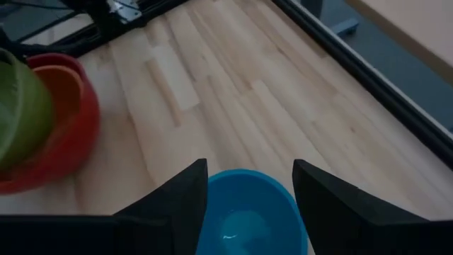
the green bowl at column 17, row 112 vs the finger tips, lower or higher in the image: Higher.
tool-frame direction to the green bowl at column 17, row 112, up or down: Down.
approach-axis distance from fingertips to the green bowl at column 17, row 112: 0.200 meters.
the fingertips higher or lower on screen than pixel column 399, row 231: Higher.
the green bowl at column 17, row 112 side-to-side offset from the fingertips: 0.298 meters left.
